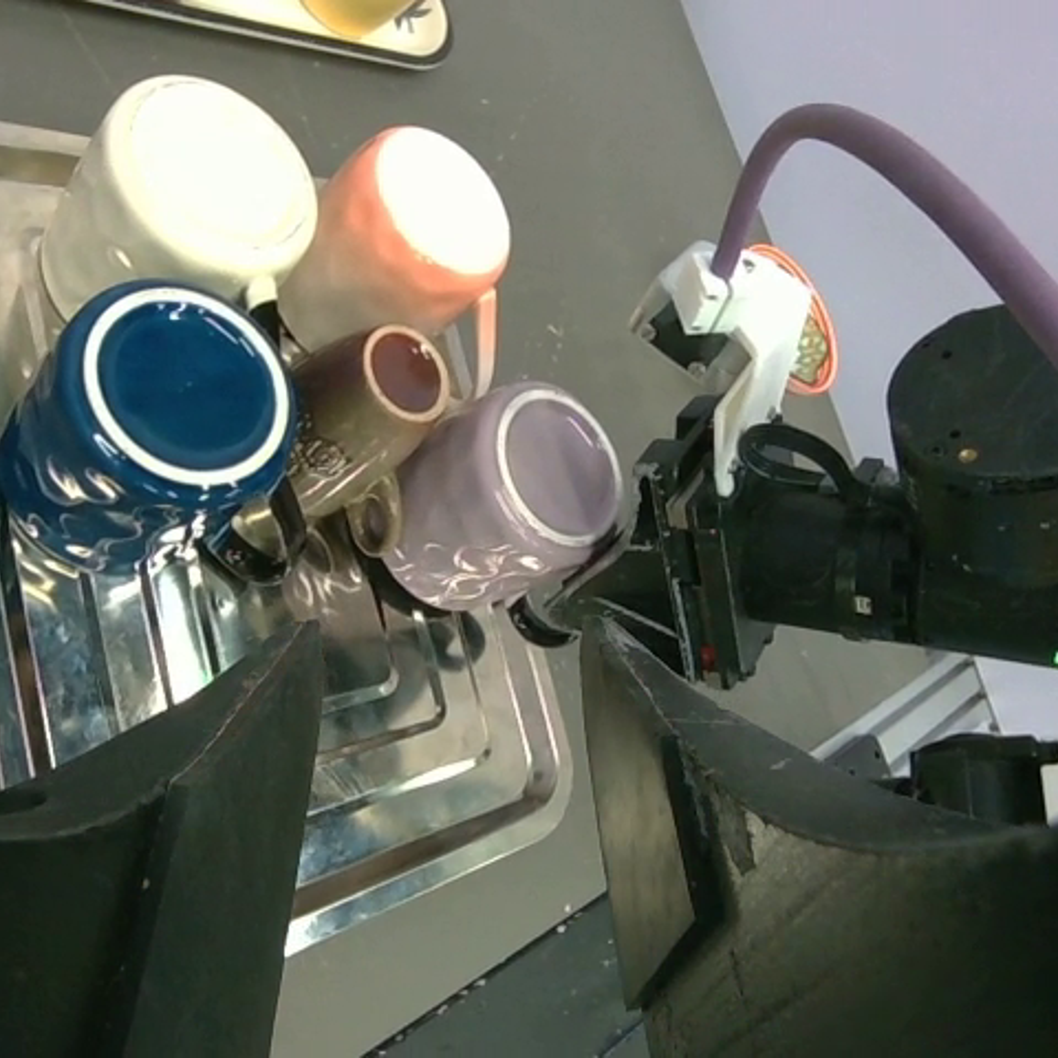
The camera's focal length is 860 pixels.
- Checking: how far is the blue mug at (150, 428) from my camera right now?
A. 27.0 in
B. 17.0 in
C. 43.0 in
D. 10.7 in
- D
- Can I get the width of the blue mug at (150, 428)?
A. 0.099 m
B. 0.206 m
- A
